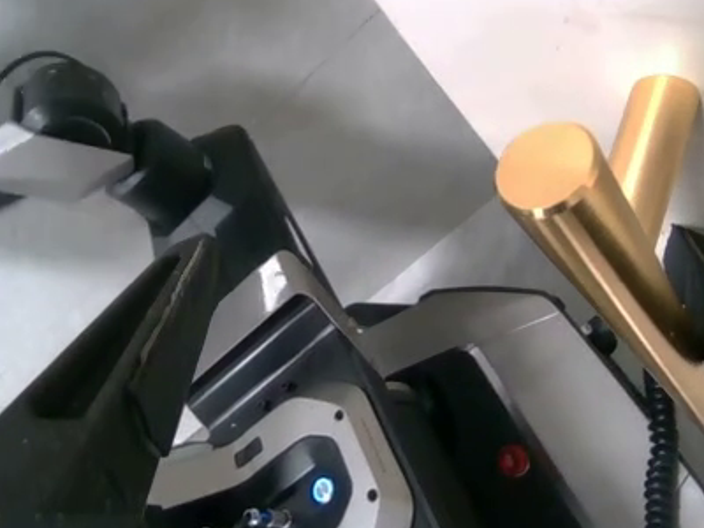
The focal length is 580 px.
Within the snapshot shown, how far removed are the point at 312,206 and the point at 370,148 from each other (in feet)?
0.38

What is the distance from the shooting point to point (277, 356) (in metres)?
0.36

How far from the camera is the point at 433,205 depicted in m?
0.88

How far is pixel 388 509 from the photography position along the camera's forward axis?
11.46 inches

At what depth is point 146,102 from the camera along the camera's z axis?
0.65 meters

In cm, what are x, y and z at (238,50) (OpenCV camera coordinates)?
(-12.1, -23.1, 63.2)

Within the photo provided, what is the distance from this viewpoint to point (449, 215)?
90.1 centimetres

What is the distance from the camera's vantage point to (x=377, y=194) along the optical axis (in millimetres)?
833

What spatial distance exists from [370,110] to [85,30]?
32.2 cm

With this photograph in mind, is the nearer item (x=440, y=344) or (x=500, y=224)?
(x=440, y=344)

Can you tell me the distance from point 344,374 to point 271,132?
45.1 centimetres

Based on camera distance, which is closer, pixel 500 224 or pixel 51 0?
pixel 51 0

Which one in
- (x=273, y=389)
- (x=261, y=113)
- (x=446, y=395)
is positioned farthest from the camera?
(x=261, y=113)

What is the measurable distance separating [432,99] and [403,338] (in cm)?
36.4

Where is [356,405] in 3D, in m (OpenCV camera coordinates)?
(0.003, 0.078, 0.320)

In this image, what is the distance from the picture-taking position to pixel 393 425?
1.049 ft

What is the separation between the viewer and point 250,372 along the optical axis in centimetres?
36.3

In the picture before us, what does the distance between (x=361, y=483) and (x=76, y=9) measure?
0.51m

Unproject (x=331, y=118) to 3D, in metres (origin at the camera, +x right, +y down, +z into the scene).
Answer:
(-0.024, -0.182, 0.726)

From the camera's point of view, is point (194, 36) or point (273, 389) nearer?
point (273, 389)

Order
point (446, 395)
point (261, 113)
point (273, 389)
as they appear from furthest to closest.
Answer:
1. point (261, 113)
2. point (446, 395)
3. point (273, 389)

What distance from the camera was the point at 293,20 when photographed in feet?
2.04

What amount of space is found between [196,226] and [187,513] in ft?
0.64
